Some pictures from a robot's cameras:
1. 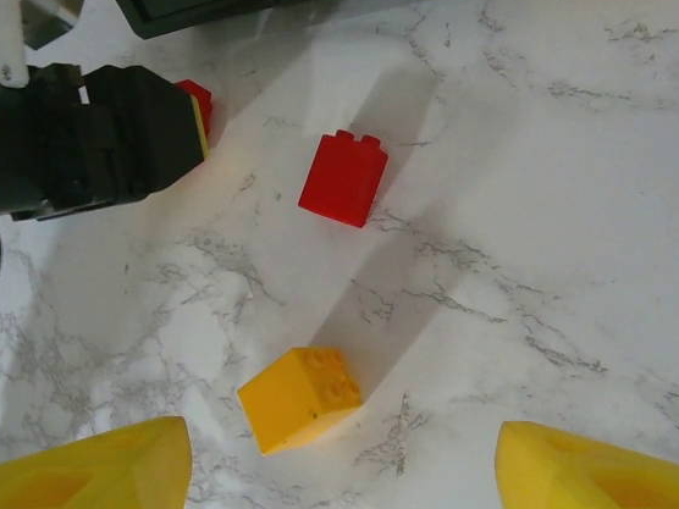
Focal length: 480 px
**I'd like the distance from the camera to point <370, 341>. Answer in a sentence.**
In camera coordinates, point <370, 341> has a depth of 22.3 centimeters.

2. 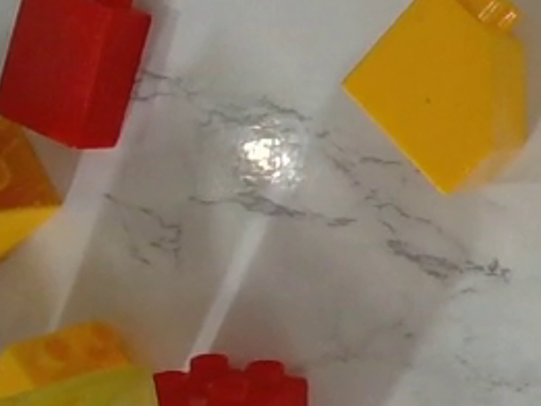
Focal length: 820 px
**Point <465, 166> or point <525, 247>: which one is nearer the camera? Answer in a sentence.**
Weighing point <465, 166> against point <525, 247> for camera distance, the nearer is point <465, 166>.

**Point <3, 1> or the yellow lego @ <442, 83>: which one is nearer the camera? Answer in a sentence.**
Between the yellow lego @ <442, 83> and point <3, 1>, the nearer to the camera turns out to be the yellow lego @ <442, 83>.

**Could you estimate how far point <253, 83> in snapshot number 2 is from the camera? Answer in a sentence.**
Judging by eye, point <253, 83> in snapshot number 2 is 21.0 centimeters from the camera.

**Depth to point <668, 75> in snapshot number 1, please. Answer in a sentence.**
The photo places point <668, 75> in snapshot number 1 at a depth of 17.7 centimeters.

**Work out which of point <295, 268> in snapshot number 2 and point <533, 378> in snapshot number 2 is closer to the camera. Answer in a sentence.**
Point <295, 268> in snapshot number 2 and point <533, 378> in snapshot number 2 differ in depth, and the closer of them is point <533, 378> in snapshot number 2.

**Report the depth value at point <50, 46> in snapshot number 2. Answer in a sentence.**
The depth of point <50, 46> in snapshot number 2 is 22.1 centimeters.

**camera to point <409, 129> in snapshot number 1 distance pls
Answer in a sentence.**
From the lens, point <409, 129> in snapshot number 1 is about 23.1 centimeters away.

